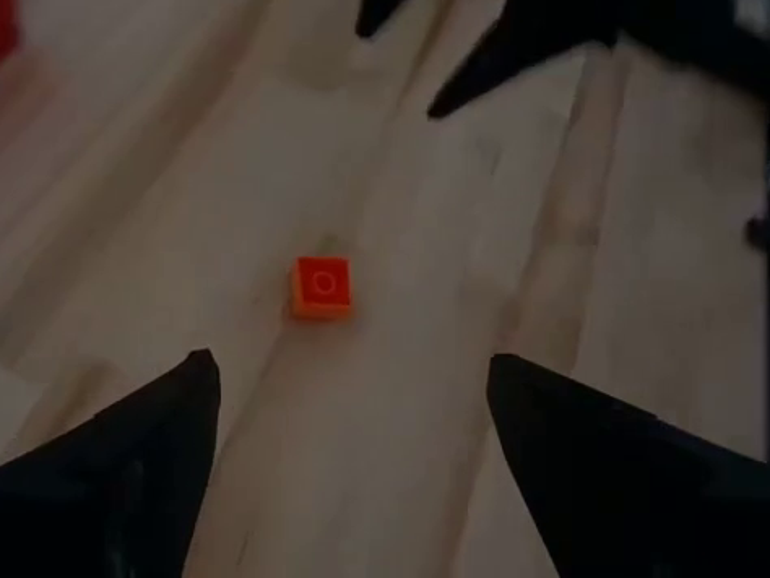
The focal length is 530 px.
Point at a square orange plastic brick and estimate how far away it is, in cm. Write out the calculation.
Location: (320, 283)
Edge pixels: (321, 258), (321, 319)
Apparent span = 319 − 258 = 61 px
Physical span ≈ 3.5 cm
Depth = focal length × physical span ÷ apparent span = 530 × 3.5 ÷ 61 = 30.4 cm
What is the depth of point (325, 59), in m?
0.407
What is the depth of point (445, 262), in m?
0.357
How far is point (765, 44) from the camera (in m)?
0.543
